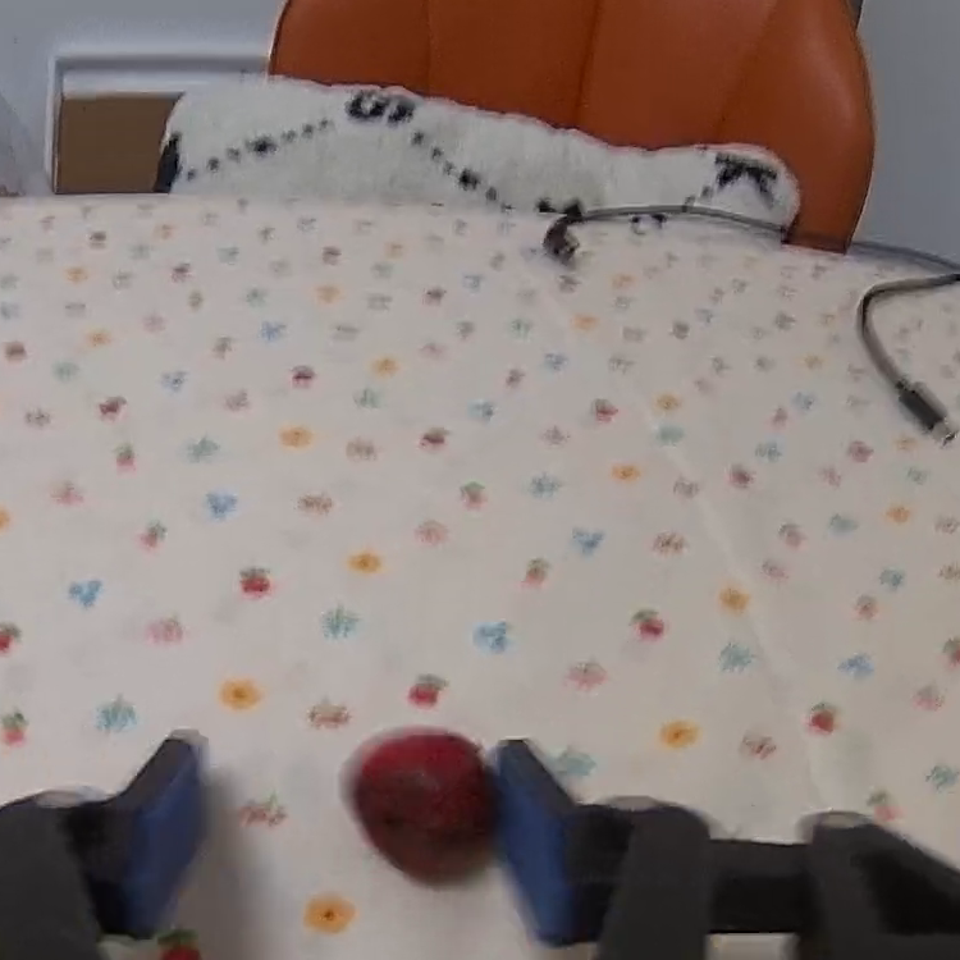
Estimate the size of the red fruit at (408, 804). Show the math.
Actual span ≈ 2.3 cm
Opposite edges: (363, 829), (485, 764)
Apparent span = √((485 - 363)² + (829 - 764)²) = 138 px
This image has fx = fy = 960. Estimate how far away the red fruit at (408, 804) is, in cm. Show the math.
Distance = focal length · actual span / apparent span = 960 · 2.3 / 138 = 16.0 cm
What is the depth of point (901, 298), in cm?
37.1
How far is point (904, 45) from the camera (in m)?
1.205
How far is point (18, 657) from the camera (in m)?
0.183
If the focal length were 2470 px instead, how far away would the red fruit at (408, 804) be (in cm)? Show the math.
Distance = focal length · actual span / apparent span = 2470 · 2.3 / 138 = 41.2 cm
